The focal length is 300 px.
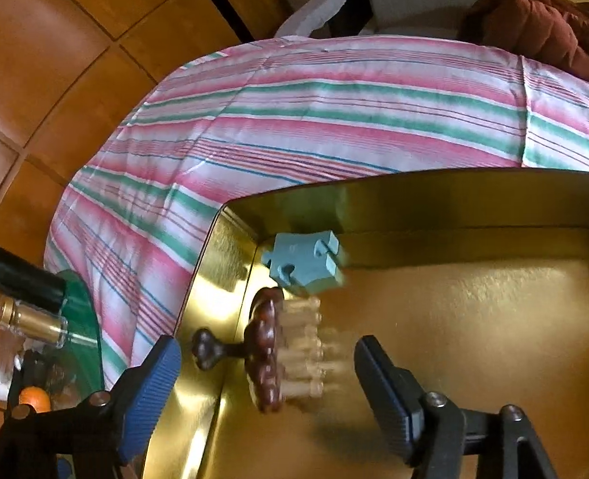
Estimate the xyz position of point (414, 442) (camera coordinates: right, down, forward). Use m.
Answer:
(0.034, 0.054, 0.062)

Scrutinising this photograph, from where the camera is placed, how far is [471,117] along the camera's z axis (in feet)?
0.647

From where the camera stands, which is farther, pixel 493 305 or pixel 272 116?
pixel 272 116

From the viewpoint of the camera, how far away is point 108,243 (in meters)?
0.335

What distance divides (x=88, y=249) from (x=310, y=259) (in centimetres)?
34.3

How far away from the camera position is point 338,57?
0.315 meters

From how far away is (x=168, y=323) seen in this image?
226 millimetres

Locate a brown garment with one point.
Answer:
(561, 33)

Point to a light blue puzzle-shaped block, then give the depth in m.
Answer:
[304, 262], 0.183 m

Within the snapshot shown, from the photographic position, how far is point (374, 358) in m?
0.098

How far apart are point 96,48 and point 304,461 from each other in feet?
3.031

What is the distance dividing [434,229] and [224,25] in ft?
3.431

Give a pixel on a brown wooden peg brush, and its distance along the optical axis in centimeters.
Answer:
(268, 351), 11.4 centimeters

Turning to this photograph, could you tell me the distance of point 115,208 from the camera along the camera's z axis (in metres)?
0.374

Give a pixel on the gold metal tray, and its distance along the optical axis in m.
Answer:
[490, 331], 0.129 m

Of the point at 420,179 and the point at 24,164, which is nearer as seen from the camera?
the point at 420,179

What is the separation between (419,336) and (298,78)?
0.310 m

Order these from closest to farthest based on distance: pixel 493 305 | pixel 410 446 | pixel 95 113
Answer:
pixel 410 446 → pixel 493 305 → pixel 95 113

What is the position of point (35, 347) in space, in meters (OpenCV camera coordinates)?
(-0.394, 0.160, 0.301)

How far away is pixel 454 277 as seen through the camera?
153 millimetres

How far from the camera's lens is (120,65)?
0.613 metres
